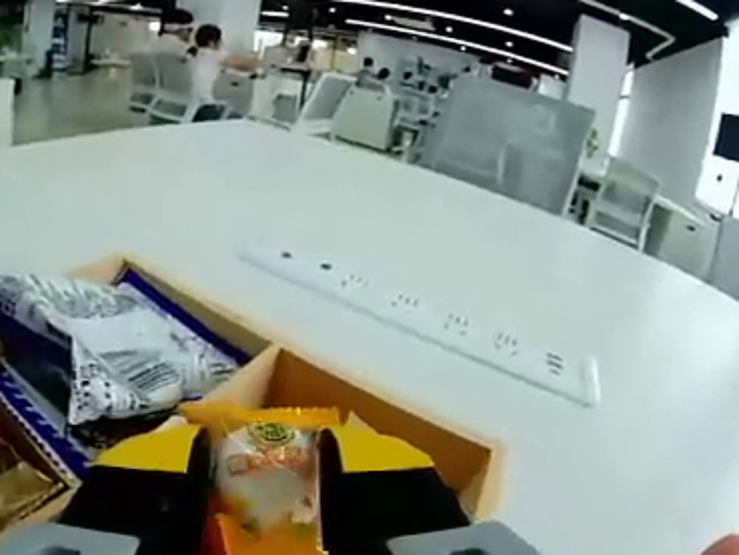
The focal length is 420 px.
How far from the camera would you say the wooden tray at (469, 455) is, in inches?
Approximately 5.7 in.
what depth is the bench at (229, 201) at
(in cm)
Approximately 42.4 cm.
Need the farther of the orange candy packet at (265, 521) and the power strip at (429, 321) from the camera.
The power strip.
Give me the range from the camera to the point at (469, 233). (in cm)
Approximately 52.5 cm.
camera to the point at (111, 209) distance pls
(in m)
Approximately 0.333 m.
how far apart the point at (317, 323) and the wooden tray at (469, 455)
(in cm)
Approximately 14.9 cm.
